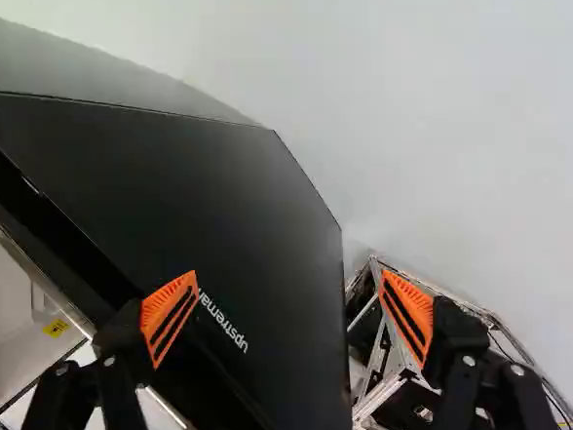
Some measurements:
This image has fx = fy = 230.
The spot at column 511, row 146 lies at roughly 28.6 in from the camera.
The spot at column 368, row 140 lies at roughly 31.7 in from the camera.
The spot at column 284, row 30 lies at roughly 30.2 in from the camera.
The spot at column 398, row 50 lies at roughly 28.4 in from the camera.
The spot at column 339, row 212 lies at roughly 35.1 in from the camera.
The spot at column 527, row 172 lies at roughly 28.9 in from the camera.
